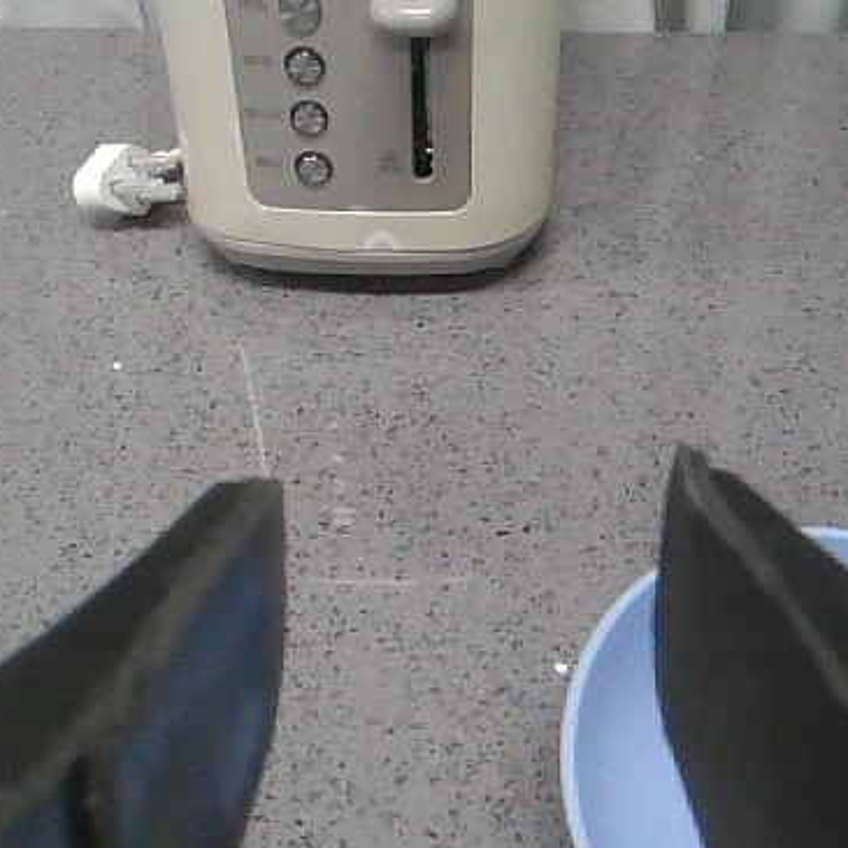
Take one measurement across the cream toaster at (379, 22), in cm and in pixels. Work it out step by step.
Actual span ≈ 14.5 cm
Opposite edges: (153, 8), (561, 34)
Span in the image = sqrt((561 - 153)^2 + (34 - 8)^2) = 409 px
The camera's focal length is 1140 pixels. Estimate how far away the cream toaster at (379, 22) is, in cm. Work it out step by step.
Depth = focal length * actual span / span in the image = 1140 * 14.5 / 409 = 40.4 cm
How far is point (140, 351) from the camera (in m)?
0.438
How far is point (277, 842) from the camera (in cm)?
28.9
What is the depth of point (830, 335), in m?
0.448
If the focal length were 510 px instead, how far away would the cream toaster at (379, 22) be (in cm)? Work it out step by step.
Depth = focal length * actual span / span in the image = 510 * 14.5 / 409 = 18.1 cm
